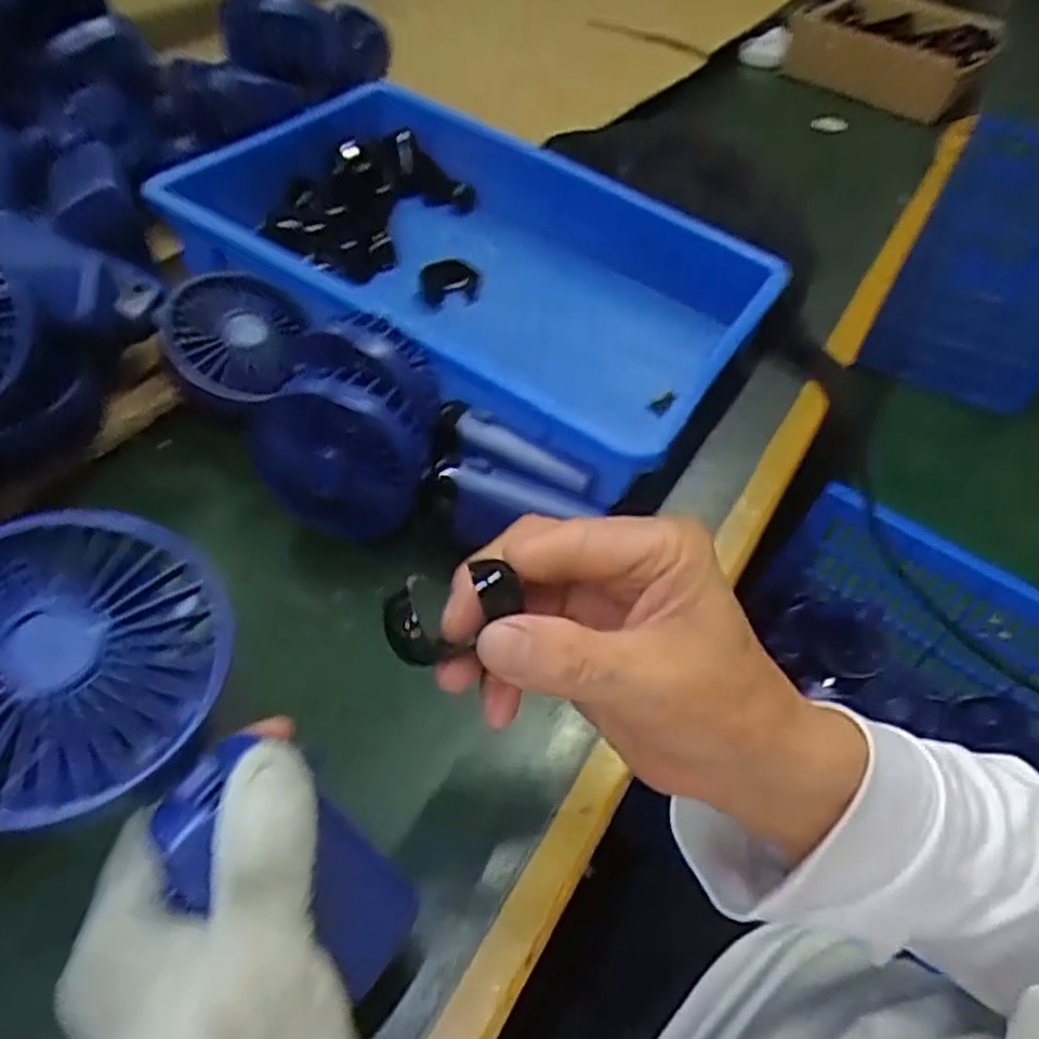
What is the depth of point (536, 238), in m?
0.472
